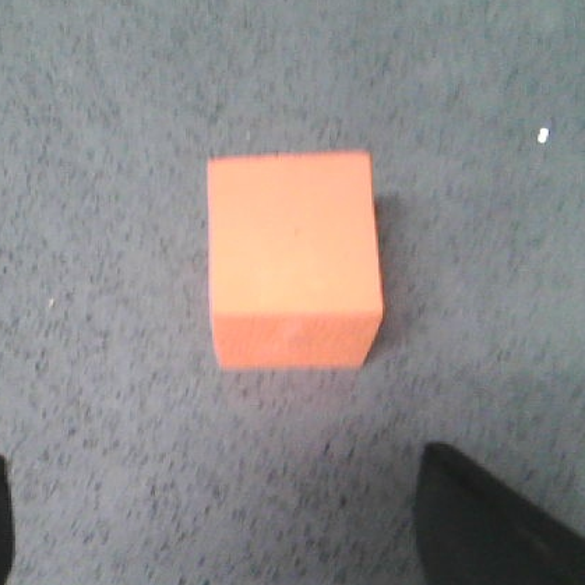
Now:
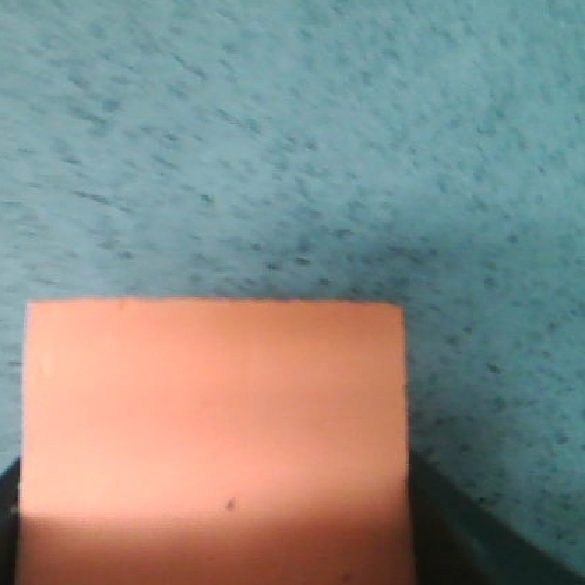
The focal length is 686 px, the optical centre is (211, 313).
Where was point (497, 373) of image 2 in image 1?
[456, 246]
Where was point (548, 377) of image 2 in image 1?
[488, 247]
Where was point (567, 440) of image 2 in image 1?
[501, 281]
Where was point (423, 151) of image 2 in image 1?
[406, 126]
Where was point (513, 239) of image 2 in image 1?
[464, 172]
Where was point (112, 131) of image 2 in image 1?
[217, 125]
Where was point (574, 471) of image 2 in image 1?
[505, 298]
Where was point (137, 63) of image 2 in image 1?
[230, 87]
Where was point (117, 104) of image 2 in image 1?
[220, 110]
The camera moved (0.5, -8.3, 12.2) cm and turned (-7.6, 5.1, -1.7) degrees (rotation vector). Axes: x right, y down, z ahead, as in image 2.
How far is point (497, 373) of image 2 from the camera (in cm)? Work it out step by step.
In image 1: (456, 246)
Lens distortion: small
Corrected for the turn = (456, 246) rotated by (7.6, -5.1, 1.7) degrees = (397, 162)
Disparity in y = 162 − 373 = -211 px
Pixels from centre = 162 − 313 = -151 px
Depth = (focal length × move down − pixels from centre × move ahead) / disparity = (686 × (-8.3) − (-151) × 12.2) / (-211) = (-5693.8 − (-1842.2)) / (-211) = -3851.6 / (-211) = 18.3 cm
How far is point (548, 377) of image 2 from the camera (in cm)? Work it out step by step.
In image 1: (488, 247)
Lens distortion: small
Corrected for the turn = (488, 247) rotated by (7.6, -5.1, 1.7) degrees = (427, 164)
Disparity in y = 164 − 377 = -213 px
Pixels from centre = 164 − 313 = -149 px
Depth = (focal length × move down − pixels from centre × move ahead) / disparity = (686 × (-8.3) − (-149) × 12.2) / (-213) = (-5693.8 − (-1817.8)) / (-213) = -3876 / (-213) = 18.2 cm
